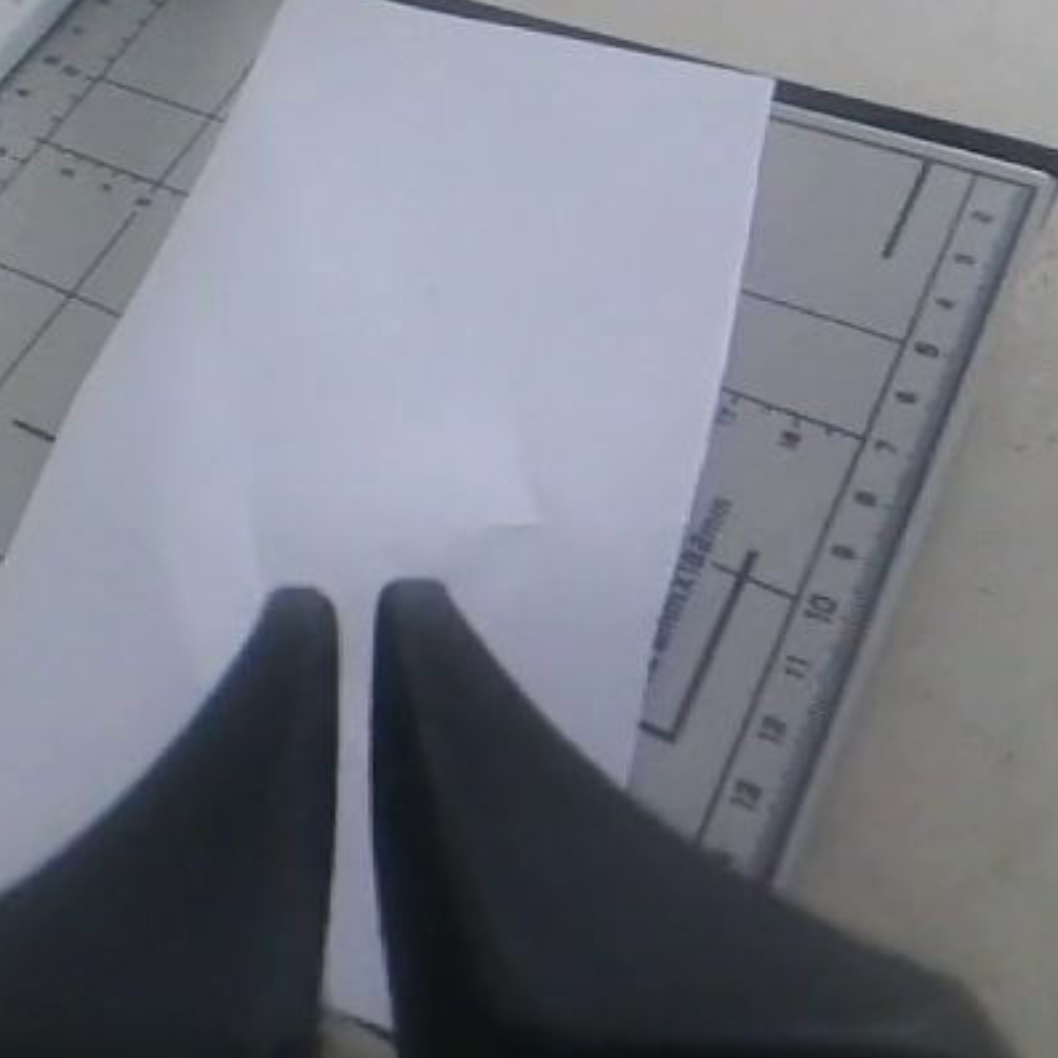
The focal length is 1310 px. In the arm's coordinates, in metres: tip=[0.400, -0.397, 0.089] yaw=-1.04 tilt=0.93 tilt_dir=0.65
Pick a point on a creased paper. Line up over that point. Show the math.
Creased paper: pixel (414, 363)
Spot straight below the gripper: (469, 941)
Error right in the image ≈ -0.002 m
Error up in the image ≈ 0.081 m
Image right, in the arm's axes = (cos(yaw), sin(yaw)) = (cos(-1.04), sin(-1.04)) = (0.506, -0.862)
Image up, in the arm's axes = (-sin(yaw), cos(yaw)) = (0.862, 0.506)
Move = error right × image right + error up × image up = -0.002 × (0.506, -0.862) + 0.081 × (0.862, 0.506) = (0.069, 0.043) m
Goal = tip + move = (0.400, -0.397) + (0.069, 0.043) = (0.469, -0.354) m
Length of the move = √(0.069² + 0.043²) = 0.081 m
Lined up already (within 0.02 m)? 0.081 ≥ 0.02, so no
